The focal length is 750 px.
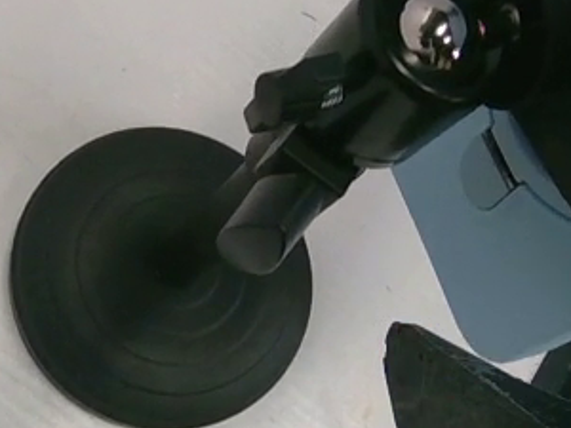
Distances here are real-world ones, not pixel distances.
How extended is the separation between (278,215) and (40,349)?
0.471ft

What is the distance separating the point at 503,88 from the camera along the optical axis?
0.13 m

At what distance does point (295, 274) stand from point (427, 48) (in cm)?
17.5

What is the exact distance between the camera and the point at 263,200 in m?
0.13

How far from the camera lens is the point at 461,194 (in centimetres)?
17.2

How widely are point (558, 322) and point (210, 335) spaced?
13.4cm

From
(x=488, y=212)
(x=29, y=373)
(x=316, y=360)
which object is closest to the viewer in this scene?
(x=488, y=212)

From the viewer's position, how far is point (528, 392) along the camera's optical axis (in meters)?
0.11

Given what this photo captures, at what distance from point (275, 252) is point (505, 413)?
4.9 centimetres

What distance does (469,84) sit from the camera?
0.12 metres

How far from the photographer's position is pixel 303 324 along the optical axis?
28.3cm

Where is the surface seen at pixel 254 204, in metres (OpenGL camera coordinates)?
(-0.006, 0.002, -0.134)

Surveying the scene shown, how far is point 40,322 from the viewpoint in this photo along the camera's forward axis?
0.24 meters

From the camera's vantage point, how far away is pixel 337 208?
1.026 ft

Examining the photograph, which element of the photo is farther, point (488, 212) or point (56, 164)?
point (56, 164)

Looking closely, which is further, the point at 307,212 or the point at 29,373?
the point at 29,373

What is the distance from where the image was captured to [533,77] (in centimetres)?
12.3

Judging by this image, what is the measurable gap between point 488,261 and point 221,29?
0.18m

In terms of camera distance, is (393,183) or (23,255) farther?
(393,183)

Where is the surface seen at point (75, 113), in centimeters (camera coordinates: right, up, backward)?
(-8.1, 3.9, -28.1)

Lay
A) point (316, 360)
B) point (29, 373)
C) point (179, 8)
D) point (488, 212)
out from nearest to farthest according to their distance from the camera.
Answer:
point (488, 212) → point (29, 373) → point (316, 360) → point (179, 8)

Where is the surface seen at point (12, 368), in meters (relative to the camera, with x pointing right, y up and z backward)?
(-0.094, -0.053, -0.245)

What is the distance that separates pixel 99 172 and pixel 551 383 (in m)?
0.21
